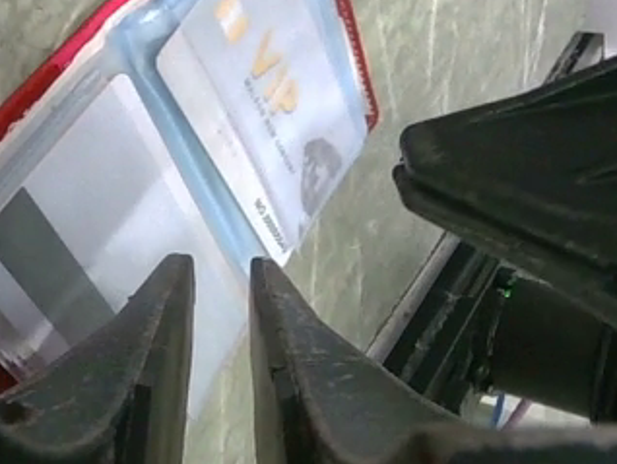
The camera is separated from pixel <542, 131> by 16.8 cm.
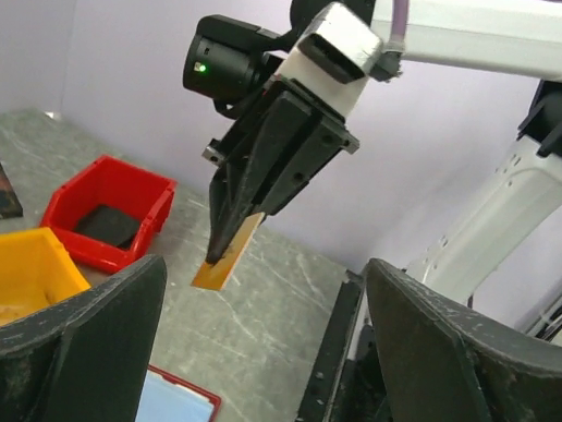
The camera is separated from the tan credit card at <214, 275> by 28.9 cm.
